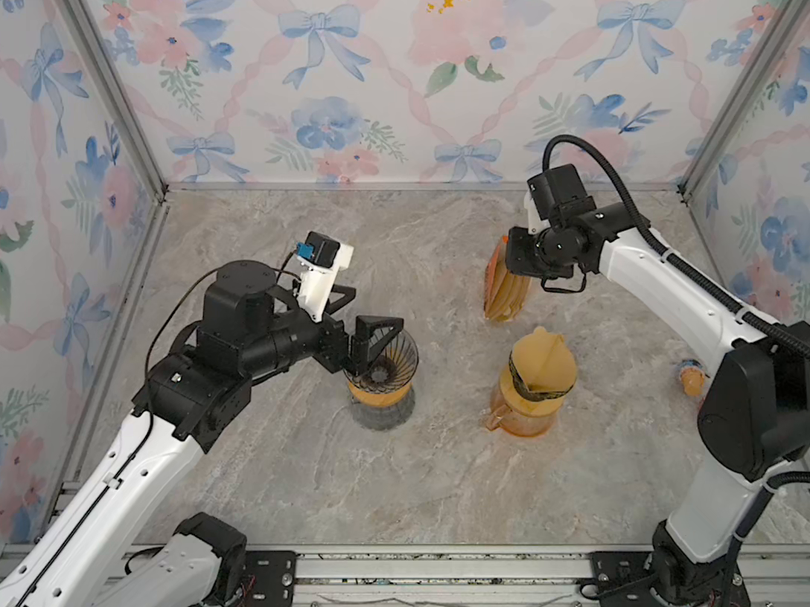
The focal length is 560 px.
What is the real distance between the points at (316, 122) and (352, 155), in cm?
11.6
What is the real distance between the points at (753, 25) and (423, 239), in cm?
71.8
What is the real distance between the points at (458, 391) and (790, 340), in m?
0.546
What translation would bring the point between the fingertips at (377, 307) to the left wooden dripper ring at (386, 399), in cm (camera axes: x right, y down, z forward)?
1.1, 14.8, 11.8
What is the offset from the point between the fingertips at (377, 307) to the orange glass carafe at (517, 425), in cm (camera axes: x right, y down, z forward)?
22.1, 21.2, 19.7
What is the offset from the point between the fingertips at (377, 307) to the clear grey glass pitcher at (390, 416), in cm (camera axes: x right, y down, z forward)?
1.6, 18.8, 16.5
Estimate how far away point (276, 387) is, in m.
0.939
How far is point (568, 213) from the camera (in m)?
0.707
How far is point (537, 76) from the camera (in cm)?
108.2
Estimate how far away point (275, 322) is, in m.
0.594
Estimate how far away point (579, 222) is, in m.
0.656
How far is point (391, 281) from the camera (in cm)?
108.5
